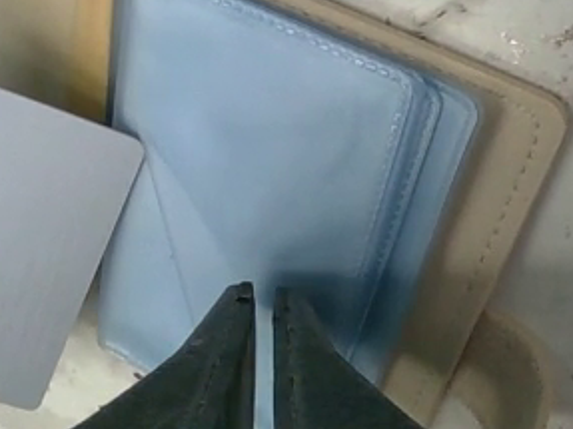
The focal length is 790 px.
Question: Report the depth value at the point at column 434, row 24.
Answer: 12.3 cm

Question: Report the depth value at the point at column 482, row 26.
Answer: 11.9 cm

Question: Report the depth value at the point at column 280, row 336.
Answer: 11.9 cm

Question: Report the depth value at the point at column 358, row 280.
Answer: 14.0 cm

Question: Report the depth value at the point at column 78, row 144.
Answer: 15.3 cm

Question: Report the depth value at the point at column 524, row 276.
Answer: 13.2 cm

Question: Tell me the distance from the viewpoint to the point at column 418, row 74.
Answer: 11.9 cm

